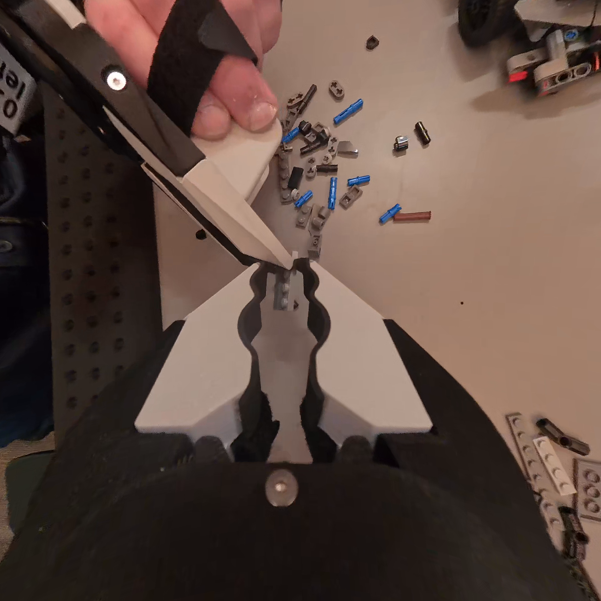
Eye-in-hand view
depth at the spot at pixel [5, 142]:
135 mm
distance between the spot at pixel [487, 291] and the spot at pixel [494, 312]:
14 mm
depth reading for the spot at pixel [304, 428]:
208 mm
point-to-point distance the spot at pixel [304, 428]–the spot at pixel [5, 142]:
243 mm
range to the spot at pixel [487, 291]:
192 mm
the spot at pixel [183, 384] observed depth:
71 mm
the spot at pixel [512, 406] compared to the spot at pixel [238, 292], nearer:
the spot at pixel [238, 292]
